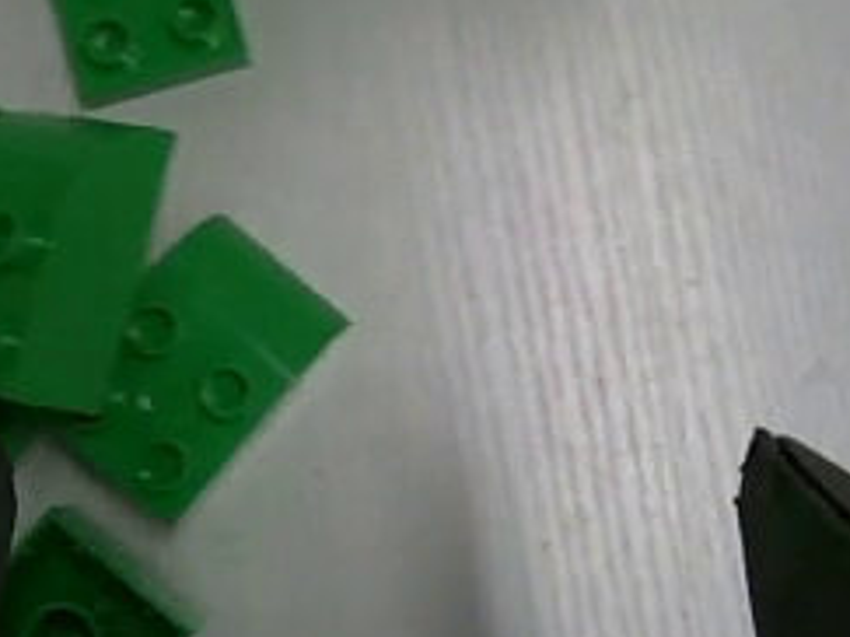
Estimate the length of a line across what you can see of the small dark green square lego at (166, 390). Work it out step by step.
True span ≈ 4.9 cm
Opposite edges: (95, 474), (277, 262)
Apparent span = √((277 − 95)² + (474 − 262)²) = 279 px
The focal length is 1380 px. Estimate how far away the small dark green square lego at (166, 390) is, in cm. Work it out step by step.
Distance = focal length × true span ÷ apparent span = 1380 × 4.9 ÷ 279 = 24.2 cm
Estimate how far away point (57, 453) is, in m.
0.246
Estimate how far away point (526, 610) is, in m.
0.248
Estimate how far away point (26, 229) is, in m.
0.206
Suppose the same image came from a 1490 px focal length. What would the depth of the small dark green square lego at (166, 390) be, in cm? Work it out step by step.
Distance = focal length × true span ÷ apparent span = 1490 × 4.9 ÷ 279 = 26.2 cm
